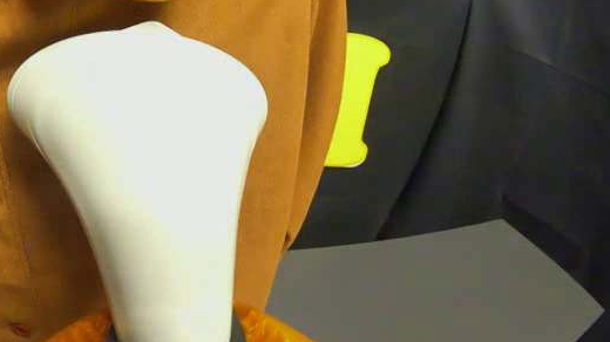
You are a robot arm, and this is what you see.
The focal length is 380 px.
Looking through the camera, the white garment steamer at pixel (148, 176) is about 4 inches away.
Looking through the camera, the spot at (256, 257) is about 9 inches away.
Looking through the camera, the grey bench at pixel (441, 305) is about 16 inches away.
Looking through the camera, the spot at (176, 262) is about 4 inches away.
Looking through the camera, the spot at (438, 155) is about 42 inches away.
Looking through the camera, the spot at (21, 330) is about 7 inches away.
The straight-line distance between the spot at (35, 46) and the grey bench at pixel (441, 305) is 18 inches.
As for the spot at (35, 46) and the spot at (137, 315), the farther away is the spot at (35, 46).
